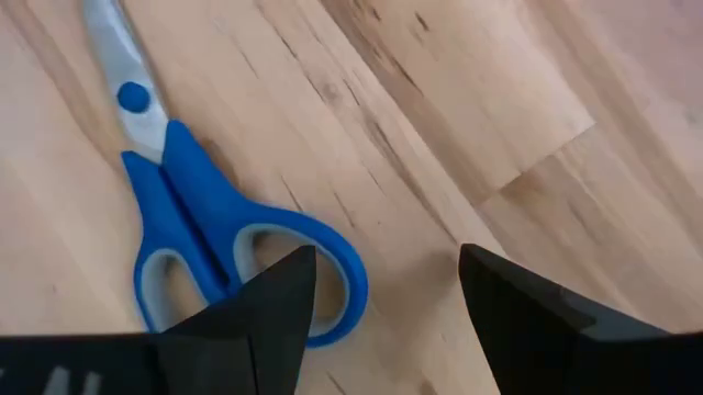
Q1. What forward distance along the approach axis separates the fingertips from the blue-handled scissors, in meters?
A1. 0.012

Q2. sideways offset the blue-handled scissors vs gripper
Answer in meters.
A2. 0.062 left

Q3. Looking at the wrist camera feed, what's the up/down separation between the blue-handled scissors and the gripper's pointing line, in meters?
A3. 0.007 up

